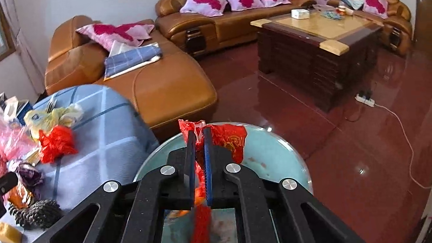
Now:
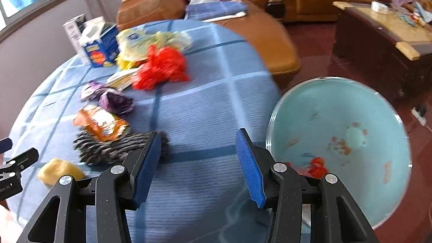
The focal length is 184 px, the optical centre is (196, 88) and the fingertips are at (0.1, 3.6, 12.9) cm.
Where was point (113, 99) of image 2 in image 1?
[24, 175]
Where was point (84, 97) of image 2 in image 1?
[11, 172]
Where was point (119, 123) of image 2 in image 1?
[28, 194]
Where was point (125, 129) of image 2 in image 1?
[31, 198]
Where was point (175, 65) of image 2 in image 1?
[62, 142]
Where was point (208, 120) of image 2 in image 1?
[84, 188]
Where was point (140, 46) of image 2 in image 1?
[42, 124]
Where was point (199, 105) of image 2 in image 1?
[81, 174]
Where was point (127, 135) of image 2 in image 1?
[32, 204]
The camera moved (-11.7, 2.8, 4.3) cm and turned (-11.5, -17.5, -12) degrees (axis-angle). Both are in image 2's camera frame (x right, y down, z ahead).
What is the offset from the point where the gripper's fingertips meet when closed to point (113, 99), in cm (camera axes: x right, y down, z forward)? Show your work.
In image 1: (24, 175)
Lens distortion: too large to triangulate
Estimated depth ≈ 21.7 cm
Right of the camera ≈ -10.5 cm
Down from the camera ≈ 1.3 cm
From the fingertips = (right, down, depth) − fingertips = (-10.5, 1.3, 21.7) − (0.1, 3.6, 12.9) = (-10.6, -2.3, 8.8) cm
If I closed now, would that point be between the fingertips? no
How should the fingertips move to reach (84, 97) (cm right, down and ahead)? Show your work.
In image 1: (11, 172)
Lens distortion: too large to triangulate
Estimated depth ≈ 26.4 cm
Right of the camera ≈ -18.5 cm
Down from the camera ≈ 1.5 cm
From the fingertips = (right, down, depth) − fingertips = (-18.5, 1.5, 26.4) − (0.1, 3.6, 12.9) = (-18.6, -2.1, 13.5) cm
If I closed now, would that point be between the fingertips? no
